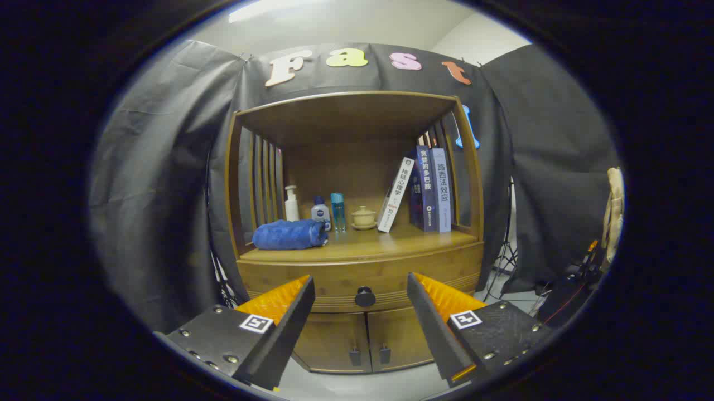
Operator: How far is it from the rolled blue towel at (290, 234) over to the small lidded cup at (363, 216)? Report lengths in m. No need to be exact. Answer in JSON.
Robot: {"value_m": 0.26}
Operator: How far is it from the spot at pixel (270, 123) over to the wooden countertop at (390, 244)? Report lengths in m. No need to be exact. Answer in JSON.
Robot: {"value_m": 0.46}
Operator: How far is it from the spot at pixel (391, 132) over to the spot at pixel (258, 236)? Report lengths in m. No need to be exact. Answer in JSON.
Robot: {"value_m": 0.54}
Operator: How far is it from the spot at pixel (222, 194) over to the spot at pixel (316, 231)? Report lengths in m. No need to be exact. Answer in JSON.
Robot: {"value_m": 0.55}
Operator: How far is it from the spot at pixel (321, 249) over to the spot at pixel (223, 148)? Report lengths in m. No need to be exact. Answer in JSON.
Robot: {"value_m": 0.71}
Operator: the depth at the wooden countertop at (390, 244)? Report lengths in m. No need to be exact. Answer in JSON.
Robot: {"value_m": 0.39}
